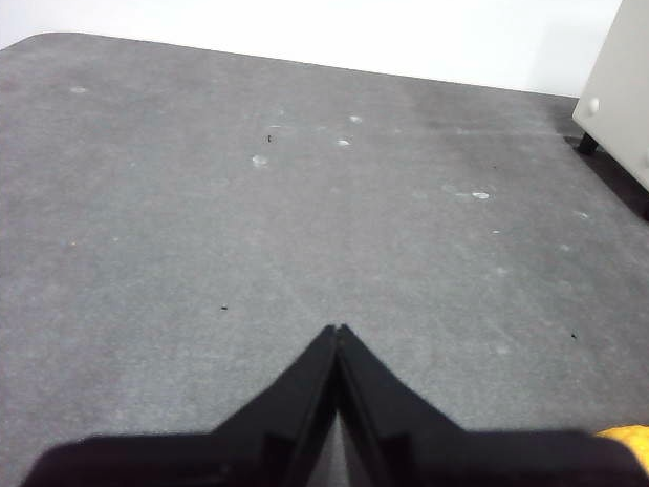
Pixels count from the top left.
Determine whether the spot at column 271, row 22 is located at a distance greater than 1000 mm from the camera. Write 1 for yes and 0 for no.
0
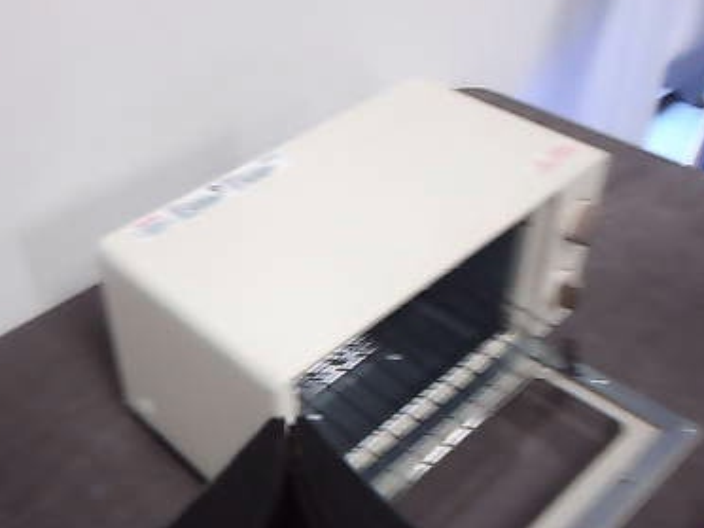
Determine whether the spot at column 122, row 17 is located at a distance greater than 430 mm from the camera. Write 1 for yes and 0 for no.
1
